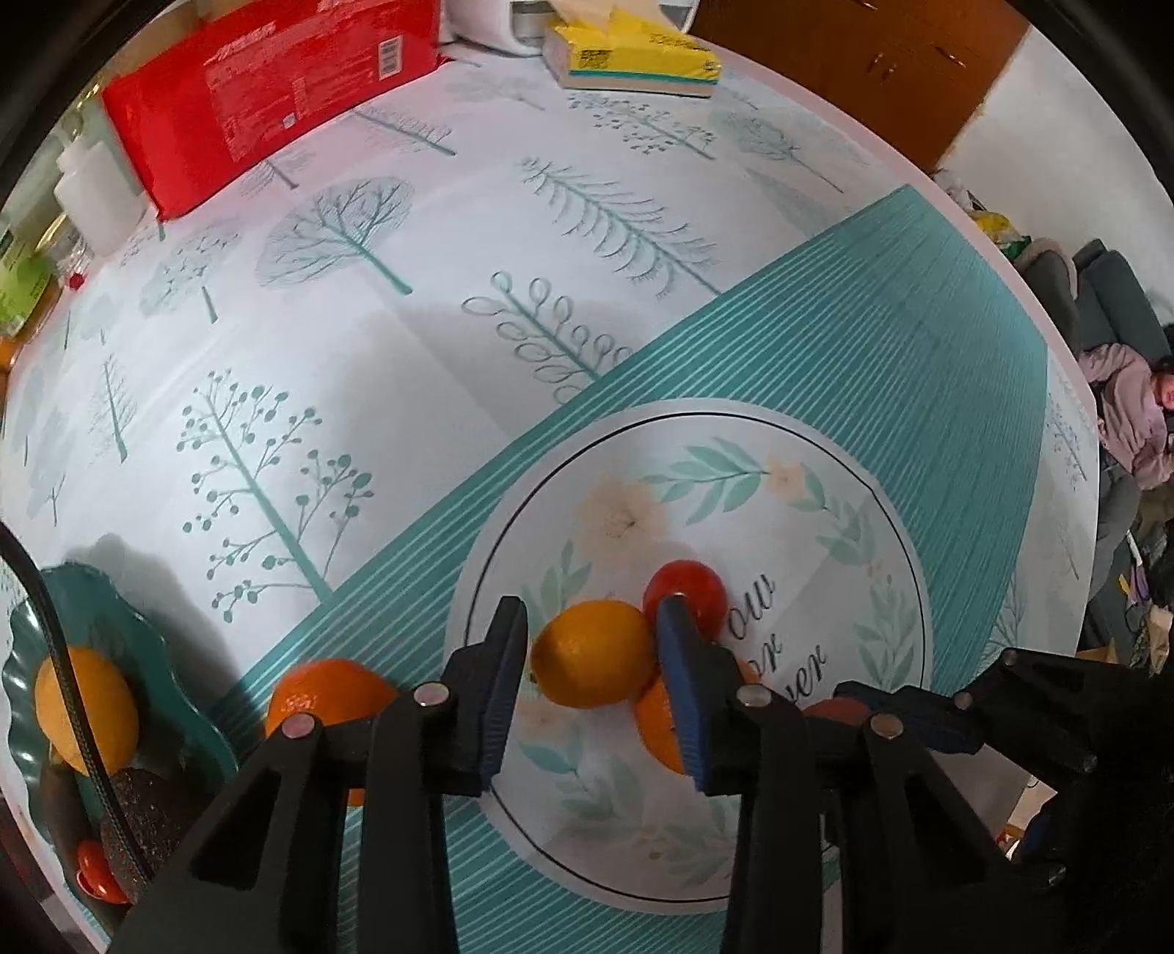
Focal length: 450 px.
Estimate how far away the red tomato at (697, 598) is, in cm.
14.3
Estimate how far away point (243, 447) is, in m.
0.144
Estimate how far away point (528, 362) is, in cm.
16.8
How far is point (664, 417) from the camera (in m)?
0.167
